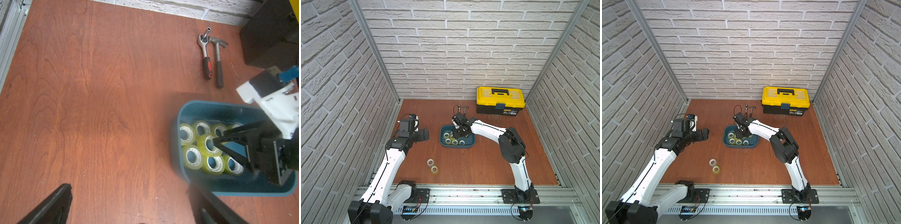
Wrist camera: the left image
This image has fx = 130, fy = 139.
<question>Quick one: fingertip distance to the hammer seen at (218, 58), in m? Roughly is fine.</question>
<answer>0.44 metres</answer>
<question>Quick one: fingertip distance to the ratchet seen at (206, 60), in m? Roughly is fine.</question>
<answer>0.40 metres</answer>
